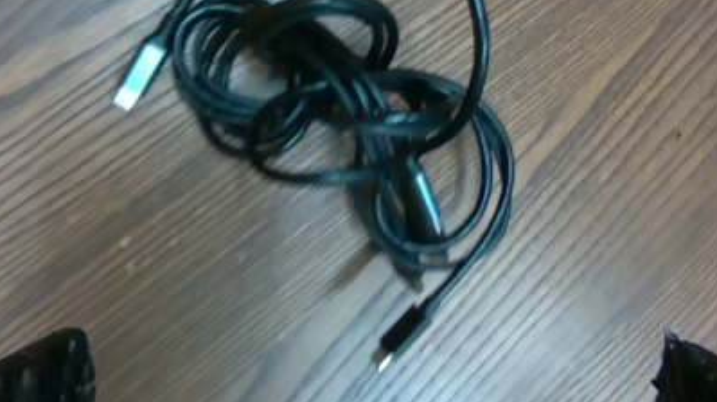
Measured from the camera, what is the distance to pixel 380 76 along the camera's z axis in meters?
0.228

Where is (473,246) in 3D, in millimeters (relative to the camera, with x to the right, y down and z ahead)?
(56, 22, 287)

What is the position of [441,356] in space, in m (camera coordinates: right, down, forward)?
(0.041, 0.076, 0.293)

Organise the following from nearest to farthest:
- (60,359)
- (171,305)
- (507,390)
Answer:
(60,359) → (171,305) → (507,390)

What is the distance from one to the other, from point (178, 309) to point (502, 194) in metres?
0.156

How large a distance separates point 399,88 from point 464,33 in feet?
0.191

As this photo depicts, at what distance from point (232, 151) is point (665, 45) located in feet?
0.749

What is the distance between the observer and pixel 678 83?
30.0cm

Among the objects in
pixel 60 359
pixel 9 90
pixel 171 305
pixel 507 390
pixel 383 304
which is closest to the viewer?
pixel 60 359

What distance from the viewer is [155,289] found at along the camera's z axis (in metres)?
0.258

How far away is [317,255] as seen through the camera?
27.2 centimetres

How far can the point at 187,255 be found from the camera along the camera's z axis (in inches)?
10.20

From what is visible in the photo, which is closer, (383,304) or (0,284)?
(0,284)

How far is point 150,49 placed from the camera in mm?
237

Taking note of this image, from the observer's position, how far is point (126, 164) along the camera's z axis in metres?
0.248

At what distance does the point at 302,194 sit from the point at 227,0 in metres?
0.089

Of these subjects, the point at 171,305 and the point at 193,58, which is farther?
the point at 171,305

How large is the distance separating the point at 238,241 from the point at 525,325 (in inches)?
5.95

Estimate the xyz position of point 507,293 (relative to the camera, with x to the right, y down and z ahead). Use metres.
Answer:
(0.076, 0.046, 0.296)

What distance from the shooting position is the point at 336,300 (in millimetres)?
277

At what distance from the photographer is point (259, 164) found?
256mm

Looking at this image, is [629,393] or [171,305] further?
[629,393]
